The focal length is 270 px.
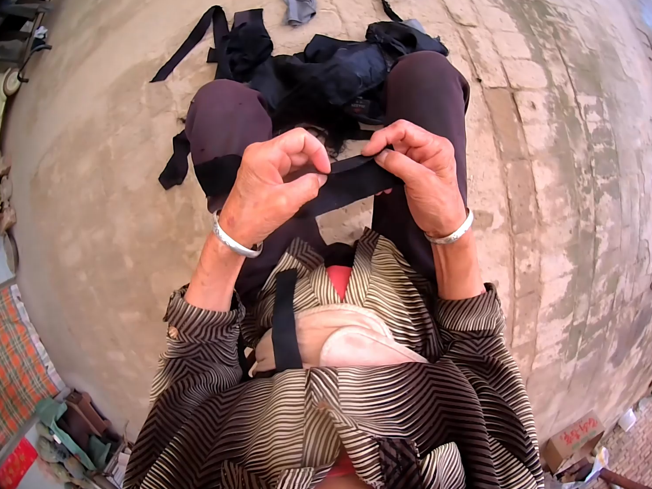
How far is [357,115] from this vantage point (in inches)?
25.00

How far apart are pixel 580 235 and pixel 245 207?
3.882ft

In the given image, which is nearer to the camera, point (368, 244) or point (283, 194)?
point (283, 194)

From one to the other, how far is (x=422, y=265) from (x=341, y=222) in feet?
1.508

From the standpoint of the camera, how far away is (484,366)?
0.836ft

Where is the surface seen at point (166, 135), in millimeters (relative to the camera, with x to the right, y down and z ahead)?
(-551, -375, 754)

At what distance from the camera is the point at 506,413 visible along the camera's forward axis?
166 millimetres

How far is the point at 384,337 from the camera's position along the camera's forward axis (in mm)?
303

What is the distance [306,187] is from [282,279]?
17.6 cm

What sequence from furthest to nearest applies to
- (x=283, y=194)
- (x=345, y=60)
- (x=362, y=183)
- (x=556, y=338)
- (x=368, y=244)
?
(x=556, y=338) → (x=345, y=60) → (x=368, y=244) → (x=362, y=183) → (x=283, y=194)

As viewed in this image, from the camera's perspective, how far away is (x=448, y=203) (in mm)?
231

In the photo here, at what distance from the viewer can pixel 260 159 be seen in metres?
0.202

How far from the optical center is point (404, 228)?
361 millimetres

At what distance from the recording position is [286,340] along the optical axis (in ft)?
0.994

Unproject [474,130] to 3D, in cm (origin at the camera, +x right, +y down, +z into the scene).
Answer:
(45.6, -35.7, 69.0)

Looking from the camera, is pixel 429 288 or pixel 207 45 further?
pixel 207 45

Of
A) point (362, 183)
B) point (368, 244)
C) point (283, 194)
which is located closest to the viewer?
point (283, 194)

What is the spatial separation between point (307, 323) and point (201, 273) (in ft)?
0.466

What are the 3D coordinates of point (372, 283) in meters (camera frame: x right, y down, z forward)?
(0.058, 0.048, 0.330)

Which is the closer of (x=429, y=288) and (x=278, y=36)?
(x=429, y=288)

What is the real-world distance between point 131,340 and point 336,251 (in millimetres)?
1268

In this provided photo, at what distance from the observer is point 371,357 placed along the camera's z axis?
0.942 ft

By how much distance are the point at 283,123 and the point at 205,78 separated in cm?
36.8
